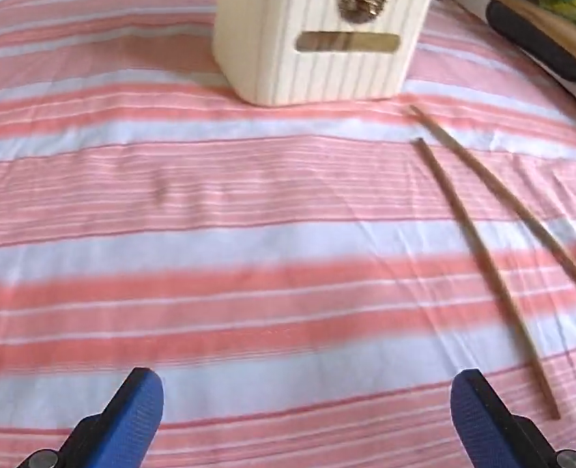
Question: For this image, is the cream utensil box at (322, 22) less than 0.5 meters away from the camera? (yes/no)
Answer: Yes.

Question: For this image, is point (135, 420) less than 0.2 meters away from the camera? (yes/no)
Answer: Yes.

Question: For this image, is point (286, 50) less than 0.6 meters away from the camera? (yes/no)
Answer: Yes.

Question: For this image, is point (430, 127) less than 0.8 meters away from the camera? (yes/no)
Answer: Yes.

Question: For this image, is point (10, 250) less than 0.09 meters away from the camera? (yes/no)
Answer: No.

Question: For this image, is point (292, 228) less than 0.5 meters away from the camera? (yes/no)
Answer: Yes.

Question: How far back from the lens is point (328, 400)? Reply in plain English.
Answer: The depth of point (328, 400) is 0.179 meters.

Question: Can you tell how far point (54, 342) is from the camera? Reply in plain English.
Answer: The distance between the camera and point (54, 342) comes out to 0.176 meters.

